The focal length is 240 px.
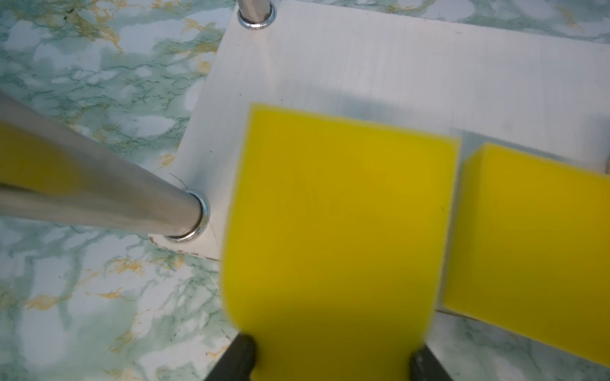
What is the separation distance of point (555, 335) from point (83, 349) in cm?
30.6

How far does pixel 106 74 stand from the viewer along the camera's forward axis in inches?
11.09

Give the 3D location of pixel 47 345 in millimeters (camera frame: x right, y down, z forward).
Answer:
(-199, 113, 211)

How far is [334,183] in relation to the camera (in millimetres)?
76

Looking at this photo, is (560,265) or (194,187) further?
(194,187)

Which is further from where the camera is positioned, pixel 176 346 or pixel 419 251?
pixel 176 346

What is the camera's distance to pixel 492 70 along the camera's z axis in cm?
16.4

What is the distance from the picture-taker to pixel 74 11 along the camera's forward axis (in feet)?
1.029

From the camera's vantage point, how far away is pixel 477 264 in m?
0.109

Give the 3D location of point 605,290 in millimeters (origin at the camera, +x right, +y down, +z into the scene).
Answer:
(137, 43, 99)

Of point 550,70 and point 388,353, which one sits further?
point 550,70

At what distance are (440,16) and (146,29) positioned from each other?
13.48 inches

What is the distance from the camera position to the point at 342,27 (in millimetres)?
187

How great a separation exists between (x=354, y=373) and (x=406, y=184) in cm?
5.5

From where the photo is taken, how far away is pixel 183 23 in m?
0.293

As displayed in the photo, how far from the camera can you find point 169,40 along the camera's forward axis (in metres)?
0.288

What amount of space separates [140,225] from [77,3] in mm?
365

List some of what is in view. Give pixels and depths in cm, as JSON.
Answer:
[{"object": "chrome leg", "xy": [83, 199], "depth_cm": 9.0}]
